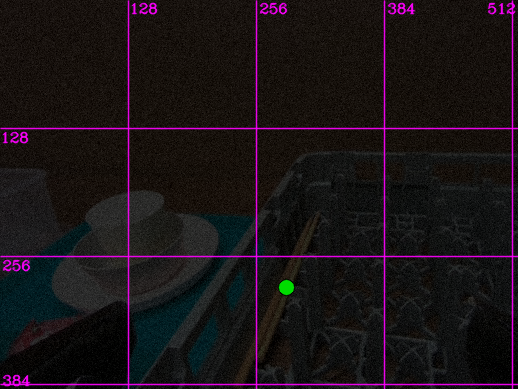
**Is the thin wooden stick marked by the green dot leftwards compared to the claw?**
Yes

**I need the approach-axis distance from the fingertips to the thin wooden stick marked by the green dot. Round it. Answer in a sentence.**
Projected onto the approach axis, the distance from the fingertips to the thin wooden stick marked by the green dot comes to 8 inches.

